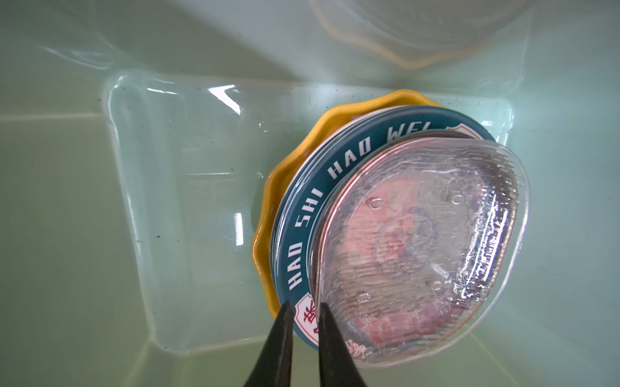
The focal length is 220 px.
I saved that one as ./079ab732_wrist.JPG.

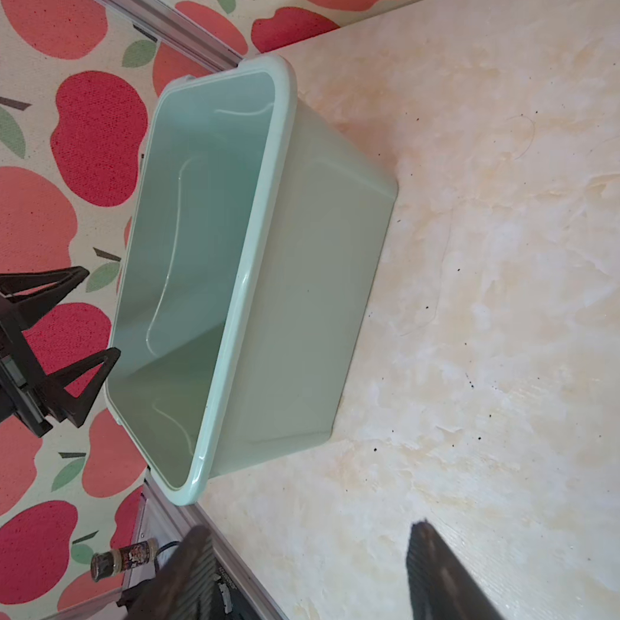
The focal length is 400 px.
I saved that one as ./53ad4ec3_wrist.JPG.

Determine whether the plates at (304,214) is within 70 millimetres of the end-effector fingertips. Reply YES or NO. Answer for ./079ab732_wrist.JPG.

YES

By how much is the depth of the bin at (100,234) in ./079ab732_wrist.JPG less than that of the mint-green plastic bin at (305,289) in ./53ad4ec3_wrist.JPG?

242 millimetres

